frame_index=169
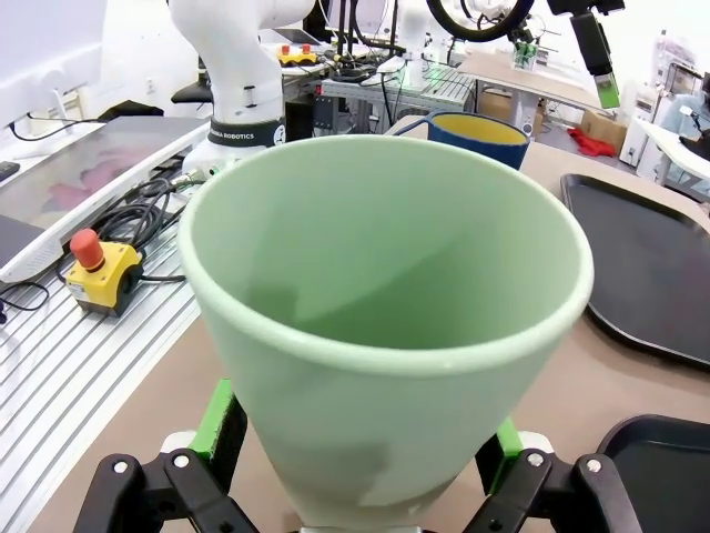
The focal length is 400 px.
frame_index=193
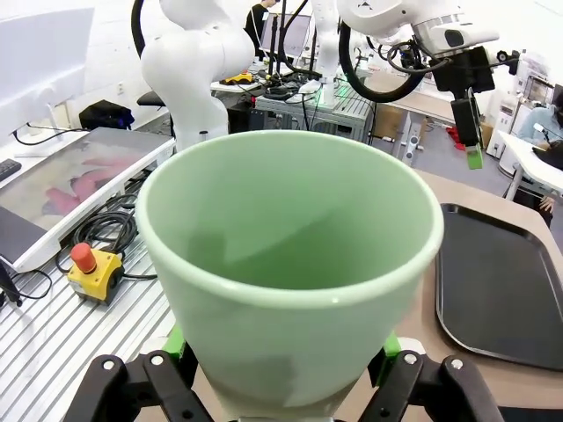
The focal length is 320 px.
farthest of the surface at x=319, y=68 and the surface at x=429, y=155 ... The surface at x=429, y=155
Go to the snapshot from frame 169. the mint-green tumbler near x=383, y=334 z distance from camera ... 13.8 centimeters
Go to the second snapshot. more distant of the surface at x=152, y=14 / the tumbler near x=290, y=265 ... The surface at x=152, y=14
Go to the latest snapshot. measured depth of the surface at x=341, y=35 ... 51.7 centimeters
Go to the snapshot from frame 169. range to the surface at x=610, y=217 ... 43.4 centimeters
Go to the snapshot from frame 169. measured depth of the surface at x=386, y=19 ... 202.5 centimeters
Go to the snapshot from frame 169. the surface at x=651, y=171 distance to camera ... 296.9 centimeters
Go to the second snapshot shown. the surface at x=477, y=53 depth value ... 33.0 centimeters
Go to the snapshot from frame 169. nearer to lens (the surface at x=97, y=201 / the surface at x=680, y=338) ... The surface at x=680, y=338
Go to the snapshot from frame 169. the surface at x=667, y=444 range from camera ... 18.8 centimeters
